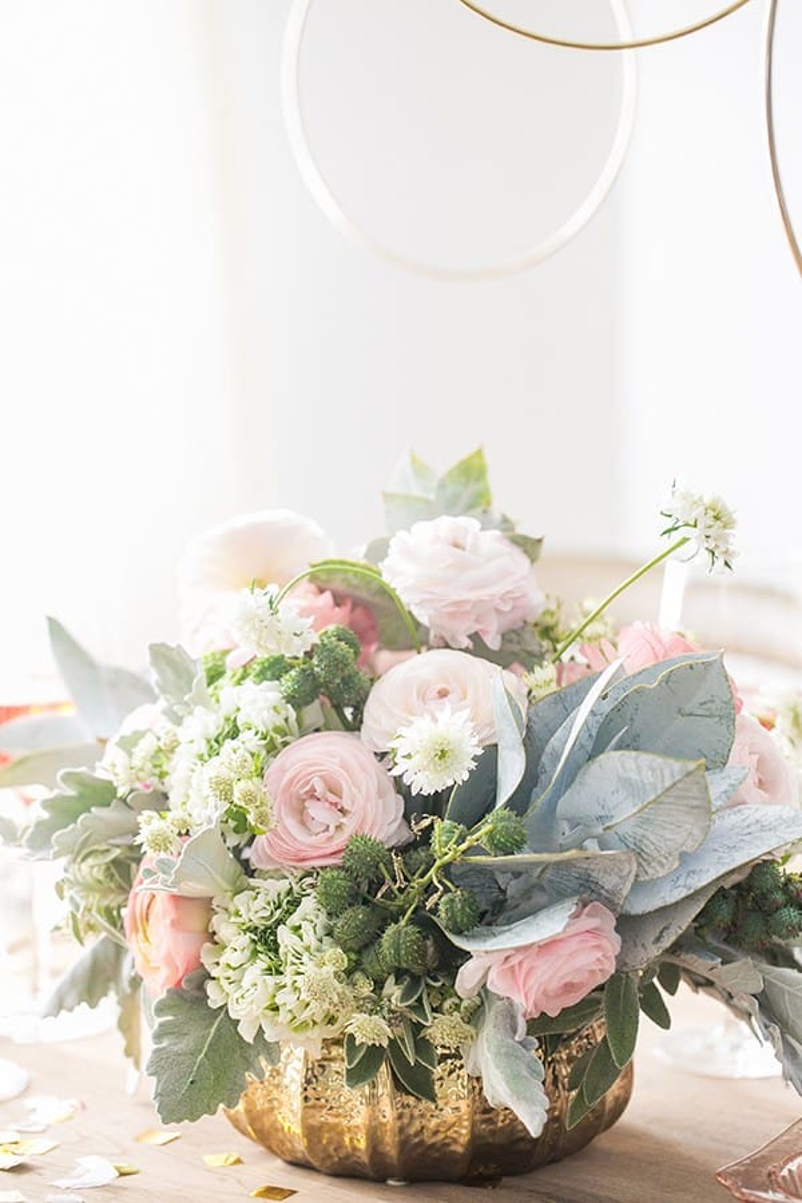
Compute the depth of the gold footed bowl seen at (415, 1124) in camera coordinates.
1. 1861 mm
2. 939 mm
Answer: 2. 939 mm
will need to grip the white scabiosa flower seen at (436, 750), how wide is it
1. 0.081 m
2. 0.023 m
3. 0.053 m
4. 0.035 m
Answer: 4. 0.035 m
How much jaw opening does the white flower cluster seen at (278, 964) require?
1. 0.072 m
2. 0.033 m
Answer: 1. 0.072 m
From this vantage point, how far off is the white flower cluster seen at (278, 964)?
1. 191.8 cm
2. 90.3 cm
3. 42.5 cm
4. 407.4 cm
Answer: 2. 90.3 cm
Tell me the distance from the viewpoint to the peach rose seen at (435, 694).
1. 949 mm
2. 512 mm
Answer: 1. 949 mm
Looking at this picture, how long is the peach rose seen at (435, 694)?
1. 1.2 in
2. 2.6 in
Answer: 2. 2.6 in
